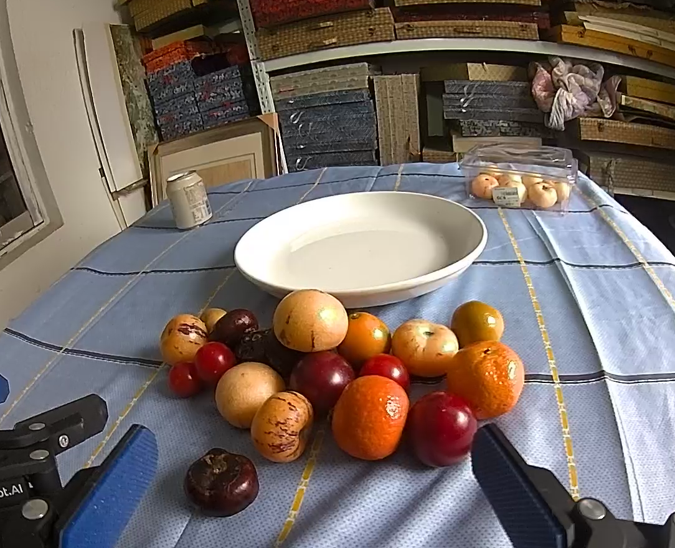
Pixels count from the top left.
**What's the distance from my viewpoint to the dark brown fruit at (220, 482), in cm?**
Maybe 17.1 cm.

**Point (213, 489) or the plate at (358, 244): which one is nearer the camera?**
I'd say point (213, 489).

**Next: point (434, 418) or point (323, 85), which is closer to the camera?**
That would be point (434, 418).

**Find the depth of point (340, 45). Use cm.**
About 126.0 cm from the camera.

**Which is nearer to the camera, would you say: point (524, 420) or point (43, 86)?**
Point (524, 420) is closer to the camera.

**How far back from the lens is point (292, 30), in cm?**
It's 125.4 cm away.

